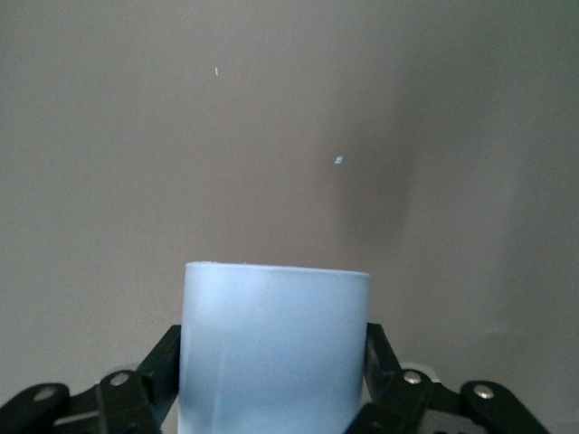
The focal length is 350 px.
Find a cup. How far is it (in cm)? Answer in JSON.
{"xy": [274, 334], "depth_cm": 11.2}
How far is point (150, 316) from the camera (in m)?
0.38
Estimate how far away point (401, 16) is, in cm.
36.9
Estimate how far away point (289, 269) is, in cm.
11.3
